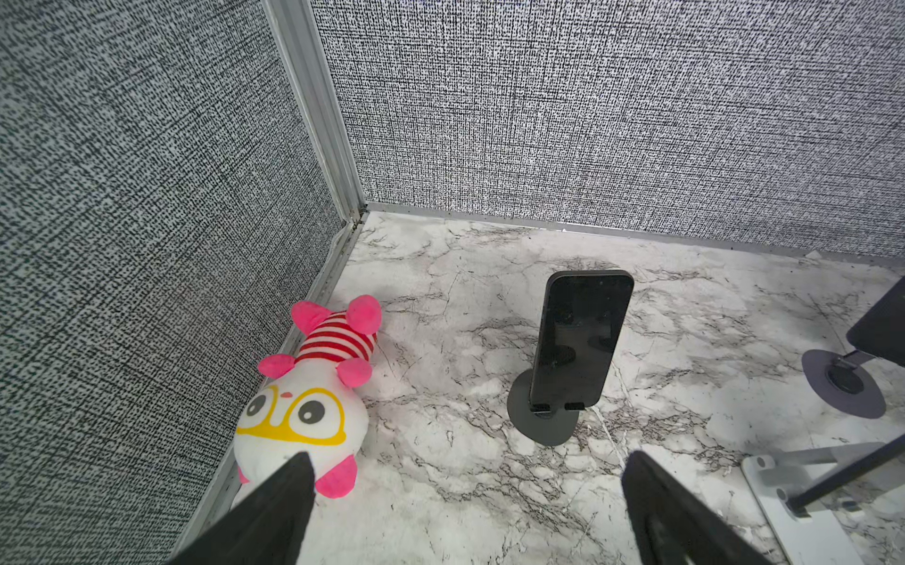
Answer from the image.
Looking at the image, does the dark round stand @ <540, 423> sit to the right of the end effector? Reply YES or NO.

YES

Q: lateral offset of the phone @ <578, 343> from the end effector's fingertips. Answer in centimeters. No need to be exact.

Right by 10cm

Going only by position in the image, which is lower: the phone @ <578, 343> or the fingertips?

The fingertips

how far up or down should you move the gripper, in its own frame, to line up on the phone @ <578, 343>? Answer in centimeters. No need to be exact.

Down by 8cm

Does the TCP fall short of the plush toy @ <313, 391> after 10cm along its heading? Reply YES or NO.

YES

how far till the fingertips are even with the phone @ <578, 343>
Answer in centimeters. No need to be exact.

17cm

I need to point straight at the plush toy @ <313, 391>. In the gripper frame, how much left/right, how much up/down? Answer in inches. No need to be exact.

Left by 6in, down by 5in

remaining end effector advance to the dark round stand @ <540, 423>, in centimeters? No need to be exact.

20cm

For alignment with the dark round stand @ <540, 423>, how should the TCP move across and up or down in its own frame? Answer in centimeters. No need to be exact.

Right by 9cm, down by 21cm

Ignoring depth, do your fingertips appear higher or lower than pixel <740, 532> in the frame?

Higher

